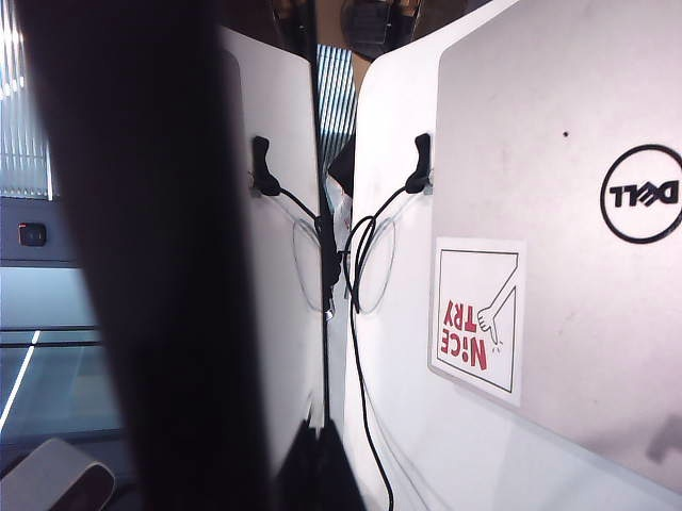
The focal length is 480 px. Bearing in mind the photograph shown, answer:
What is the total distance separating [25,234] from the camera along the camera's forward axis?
2318 mm

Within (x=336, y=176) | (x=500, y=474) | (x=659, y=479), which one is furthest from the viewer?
(x=336, y=176)

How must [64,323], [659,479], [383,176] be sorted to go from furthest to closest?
[64,323] → [383,176] → [659,479]

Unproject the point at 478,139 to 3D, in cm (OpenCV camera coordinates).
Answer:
(8.1, -7.0, 29.8)

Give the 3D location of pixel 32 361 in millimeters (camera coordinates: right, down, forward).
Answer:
(-1941, 664, 2999)

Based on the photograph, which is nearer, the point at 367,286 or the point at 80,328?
the point at 367,286

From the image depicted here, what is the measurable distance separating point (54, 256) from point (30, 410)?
42.22 inches

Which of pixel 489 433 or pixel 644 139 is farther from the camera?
pixel 489 433

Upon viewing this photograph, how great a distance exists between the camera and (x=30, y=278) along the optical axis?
272.6 cm

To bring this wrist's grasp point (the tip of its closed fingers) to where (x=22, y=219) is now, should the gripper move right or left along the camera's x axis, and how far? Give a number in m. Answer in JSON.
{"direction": "left", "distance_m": 1.525}

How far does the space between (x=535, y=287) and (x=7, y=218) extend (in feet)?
8.683

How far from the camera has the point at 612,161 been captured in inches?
8.25

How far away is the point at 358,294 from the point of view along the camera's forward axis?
524 mm

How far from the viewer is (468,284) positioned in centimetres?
30.5

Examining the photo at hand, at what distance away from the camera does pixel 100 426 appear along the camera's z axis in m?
2.807

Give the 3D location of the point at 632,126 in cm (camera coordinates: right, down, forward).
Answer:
(11.8, -5.3, 20.1)

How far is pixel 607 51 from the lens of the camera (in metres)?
0.212

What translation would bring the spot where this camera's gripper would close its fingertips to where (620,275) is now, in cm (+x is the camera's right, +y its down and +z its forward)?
(12.4, -2.8, 10.9)

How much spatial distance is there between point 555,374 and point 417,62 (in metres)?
0.291

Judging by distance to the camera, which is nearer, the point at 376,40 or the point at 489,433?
the point at 489,433

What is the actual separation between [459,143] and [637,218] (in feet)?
0.458

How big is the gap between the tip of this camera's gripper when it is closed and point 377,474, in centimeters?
40.7

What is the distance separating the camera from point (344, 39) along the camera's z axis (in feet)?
6.590

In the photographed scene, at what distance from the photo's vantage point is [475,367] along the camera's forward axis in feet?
0.975

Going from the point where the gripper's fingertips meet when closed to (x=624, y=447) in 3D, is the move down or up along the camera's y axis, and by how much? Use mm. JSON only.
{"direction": "down", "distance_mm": 43}

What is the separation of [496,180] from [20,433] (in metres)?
3.279

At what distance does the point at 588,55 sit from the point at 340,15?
1.966 m
